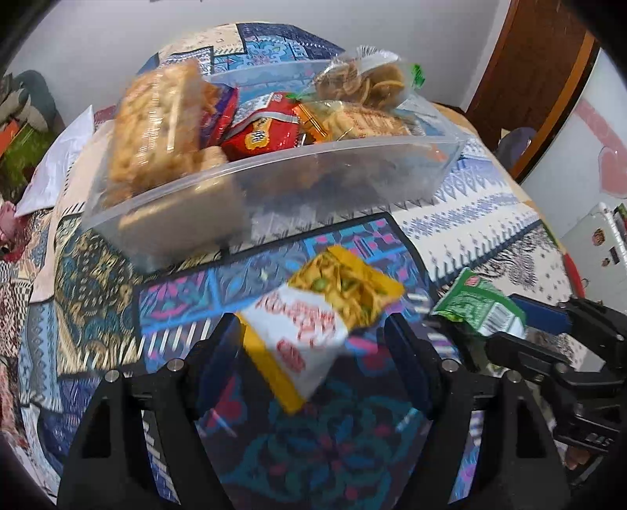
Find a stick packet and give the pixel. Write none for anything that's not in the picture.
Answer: none
For this image, determine the depth of point (170, 163). [metres]
Answer: The image puts point (170, 163) at a depth of 0.094 m.
Has the yellow-and-white packet got more than 0.18 m of space between it and the camera? Answer yes or no. Write none for anything that's not in the picture.
Answer: no
At which pixel can you see a red packet, and how far away, in metres? Write none for anything that's not in the picture.
Answer: (263, 135), 0.132 m
